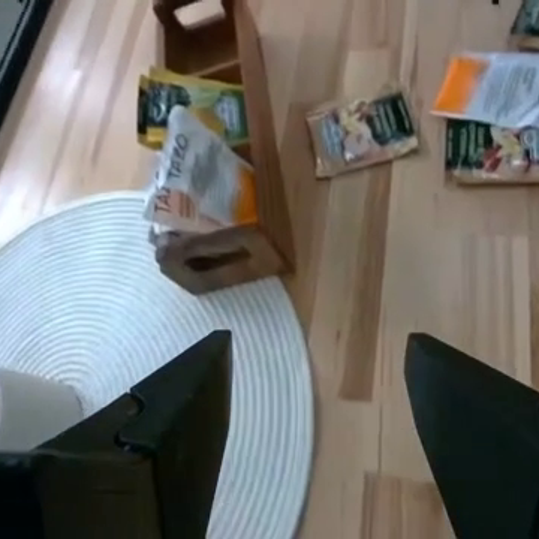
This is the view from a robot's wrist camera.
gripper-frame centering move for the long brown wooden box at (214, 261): 5.6 cm to the left, 4.6 cm down.
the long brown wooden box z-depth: 32.1 cm.
